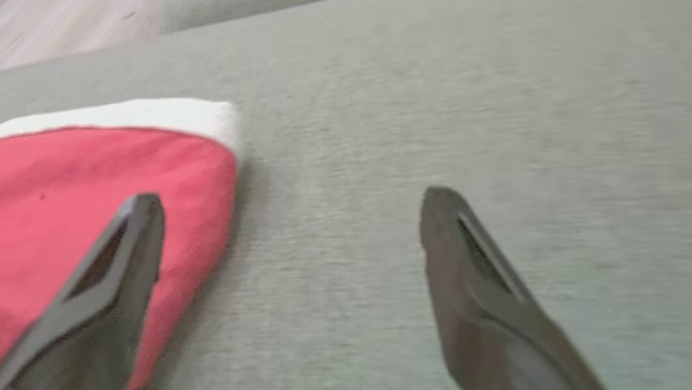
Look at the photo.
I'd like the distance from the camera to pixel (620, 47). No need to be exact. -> About 245 mm from the camera.
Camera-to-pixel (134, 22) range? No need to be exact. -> Roughly 1338 mm from the viewpoint.
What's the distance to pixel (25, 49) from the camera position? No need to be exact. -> Roughly 1370 mm.
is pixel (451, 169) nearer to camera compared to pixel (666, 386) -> No
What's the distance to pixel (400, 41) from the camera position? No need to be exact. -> It's about 286 mm away.
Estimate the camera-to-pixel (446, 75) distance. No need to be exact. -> 254 mm from the camera.
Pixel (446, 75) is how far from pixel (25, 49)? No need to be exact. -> That's roughly 1385 mm.
